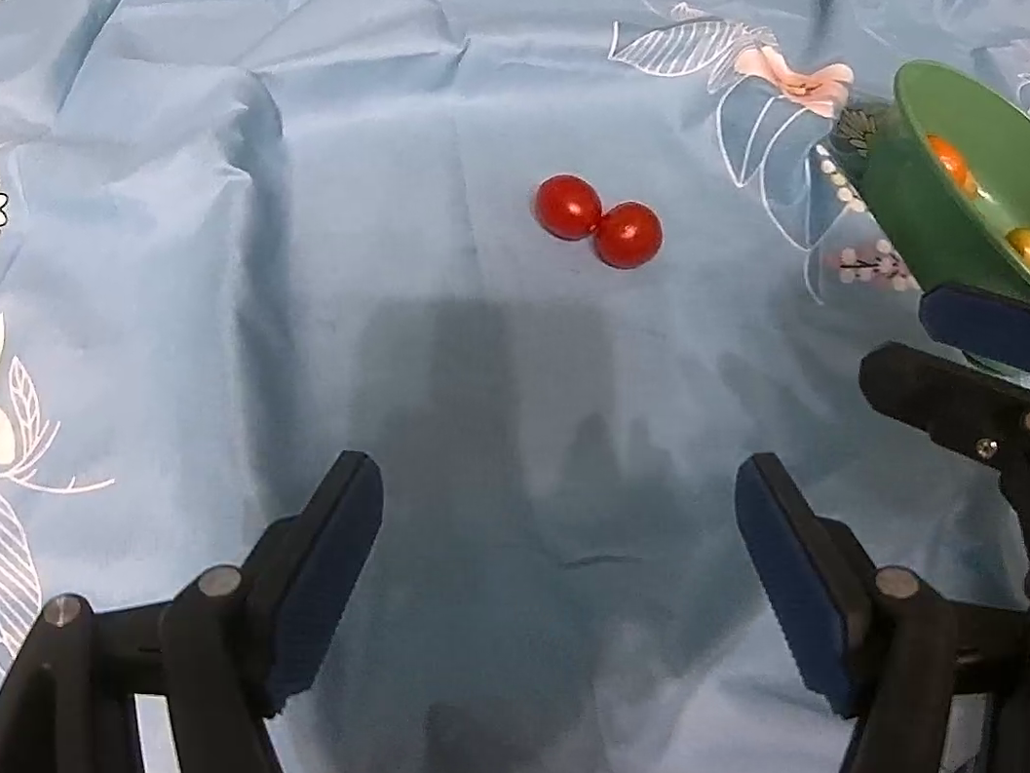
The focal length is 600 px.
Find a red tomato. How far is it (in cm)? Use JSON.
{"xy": [566, 205], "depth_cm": 25.0}
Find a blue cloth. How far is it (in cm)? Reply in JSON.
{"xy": [193, 227], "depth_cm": 19.9}
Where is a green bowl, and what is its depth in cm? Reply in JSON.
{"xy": [945, 236], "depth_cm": 23.2}
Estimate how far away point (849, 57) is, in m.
0.42
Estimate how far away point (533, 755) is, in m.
0.14
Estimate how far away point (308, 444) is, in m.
0.18
